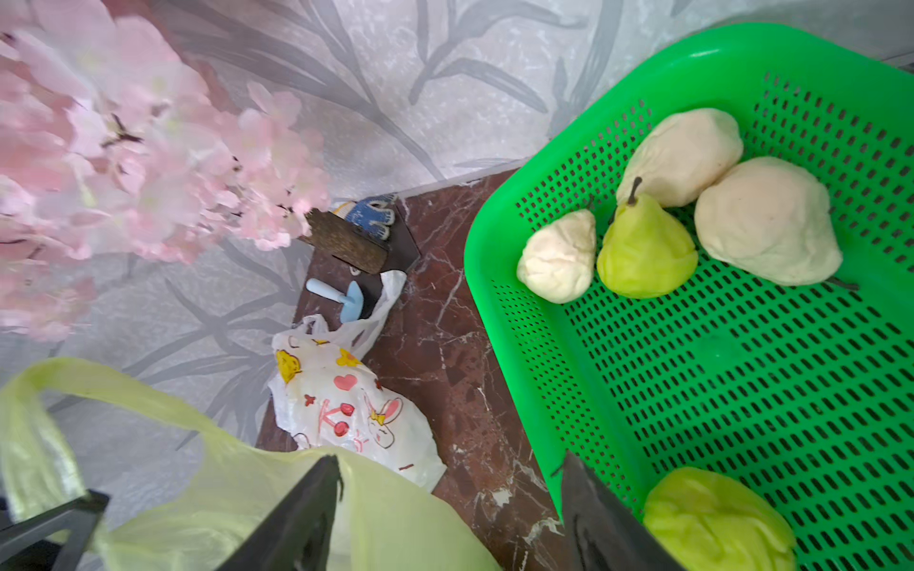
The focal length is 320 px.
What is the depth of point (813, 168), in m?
0.219
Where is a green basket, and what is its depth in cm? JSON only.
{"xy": [744, 377], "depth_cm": 23.6}
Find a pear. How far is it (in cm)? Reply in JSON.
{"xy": [649, 256], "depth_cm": 24.7}
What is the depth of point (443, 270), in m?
0.468
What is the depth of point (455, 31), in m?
0.322
